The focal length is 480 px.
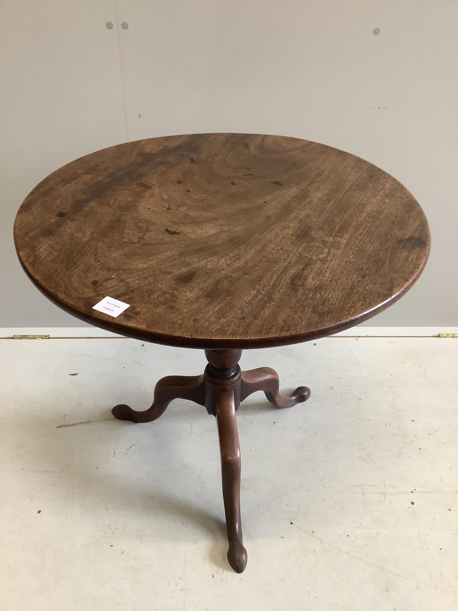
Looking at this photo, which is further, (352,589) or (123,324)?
(352,589)

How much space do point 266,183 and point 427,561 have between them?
99 centimetres

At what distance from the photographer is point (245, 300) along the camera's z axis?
30.2 inches

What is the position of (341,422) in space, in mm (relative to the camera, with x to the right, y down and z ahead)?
(359, 373, 1534)

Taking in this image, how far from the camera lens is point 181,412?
1579 mm

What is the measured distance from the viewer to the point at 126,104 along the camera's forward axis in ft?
4.94

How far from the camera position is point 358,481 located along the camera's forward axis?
1354mm

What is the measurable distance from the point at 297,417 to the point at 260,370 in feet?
0.73

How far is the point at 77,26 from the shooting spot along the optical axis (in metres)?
1.39

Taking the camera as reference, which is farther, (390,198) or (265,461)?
(265,461)

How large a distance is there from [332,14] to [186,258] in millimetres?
989

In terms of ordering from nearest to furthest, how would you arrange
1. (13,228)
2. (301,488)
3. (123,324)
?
(123,324)
(13,228)
(301,488)

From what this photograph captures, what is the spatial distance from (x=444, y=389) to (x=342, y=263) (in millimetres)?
1035

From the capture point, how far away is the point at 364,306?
757 mm

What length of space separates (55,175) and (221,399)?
686 mm

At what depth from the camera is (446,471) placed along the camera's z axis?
1.38m

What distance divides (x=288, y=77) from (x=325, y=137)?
8.9 inches

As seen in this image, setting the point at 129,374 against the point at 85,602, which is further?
the point at 129,374

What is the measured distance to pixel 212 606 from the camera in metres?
1.09

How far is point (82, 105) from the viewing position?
1503mm

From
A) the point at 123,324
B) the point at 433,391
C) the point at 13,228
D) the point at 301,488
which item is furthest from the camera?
the point at 433,391

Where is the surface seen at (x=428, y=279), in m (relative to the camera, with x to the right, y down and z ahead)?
(0.76, -0.10, 1.84)

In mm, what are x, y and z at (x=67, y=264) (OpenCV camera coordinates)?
(-282, -71, 843)
